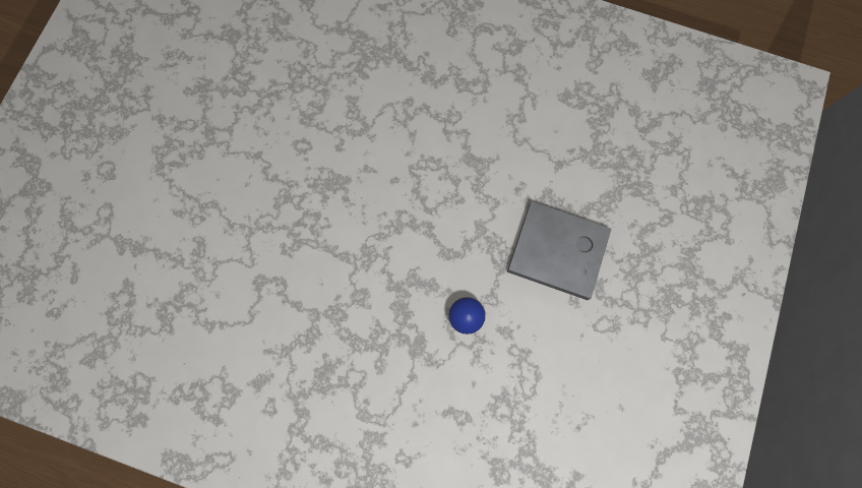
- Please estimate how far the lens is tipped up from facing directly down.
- 13 degrees.
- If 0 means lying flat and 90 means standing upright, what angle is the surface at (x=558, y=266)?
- 0 degrees.
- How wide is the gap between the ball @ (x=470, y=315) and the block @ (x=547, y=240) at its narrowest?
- 8 centimetres.
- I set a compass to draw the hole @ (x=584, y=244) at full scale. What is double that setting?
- 3 centimetres.
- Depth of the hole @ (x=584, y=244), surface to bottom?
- 1 centimetre.
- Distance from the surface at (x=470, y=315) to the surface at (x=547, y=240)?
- 22 centimetres.
